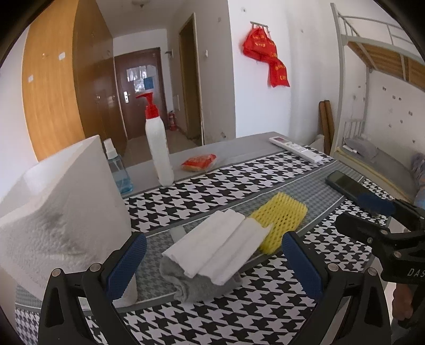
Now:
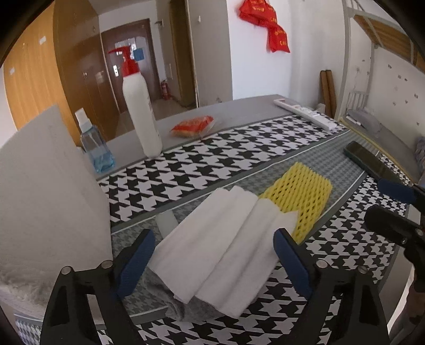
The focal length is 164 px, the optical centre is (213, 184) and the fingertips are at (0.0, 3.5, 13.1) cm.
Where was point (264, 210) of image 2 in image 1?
[249, 225]
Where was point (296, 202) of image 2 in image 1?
[275, 221]
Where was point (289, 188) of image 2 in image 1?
[271, 211]
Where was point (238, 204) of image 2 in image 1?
[229, 221]
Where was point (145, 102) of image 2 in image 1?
[163, 141]
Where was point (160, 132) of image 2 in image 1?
[173, 166]
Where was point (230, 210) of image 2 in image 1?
[224, 224]
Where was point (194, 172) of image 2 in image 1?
[200, 199]
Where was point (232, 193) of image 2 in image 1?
[225, 213]
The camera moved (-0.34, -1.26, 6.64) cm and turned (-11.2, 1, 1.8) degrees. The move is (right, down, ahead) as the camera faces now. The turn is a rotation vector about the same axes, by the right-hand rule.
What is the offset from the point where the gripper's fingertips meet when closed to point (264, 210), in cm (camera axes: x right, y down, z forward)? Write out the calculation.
In image 1: (249, 225)
Lens distortion: small
Corrected for the turn = (249, 225) rotated by (11.2, -1, -1.8) degrees = (246, 191)
Shift in y = 191 - 210 = -19 px
Pixels from centre = 191 - 184 = 7 px
Depth = (focal length * move down - pixels from centre * move ahead) / shift = (164 * (-1.26) - 7 * 6.64) / (-19) = (-206.64 - 46.48) / (-19) = -253.12 / (-19) = 13.3 cm
Right of the camera ≈ 4.4 cm
Down from the camera ≈ 2.2 cm
From the fingertips = (right, down, depth) - fingertips = (4.4, 2.2, 13.3) - (0.0, 3.5, 13.1) = (4.4, -1.3, 0.2) cm
Would closing now pinch that exact spot? maybe
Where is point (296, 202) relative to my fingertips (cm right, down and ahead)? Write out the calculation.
In image 1: (275, 221)
Lens distortion: too large to triangulate
Estimated depth ≈ 15.6 cm
Right of the camera ≈ 8.7 cm
Down from the camera ≈ 1.9 cm
From the fingertips = (right, down, depth) - fingertips = (8.7, 1.9, 15.6) - (0.0, 3.5, 13.1) = (8.7, -1.6, 2.5) cm
Would closing now pinch that exact spot? no
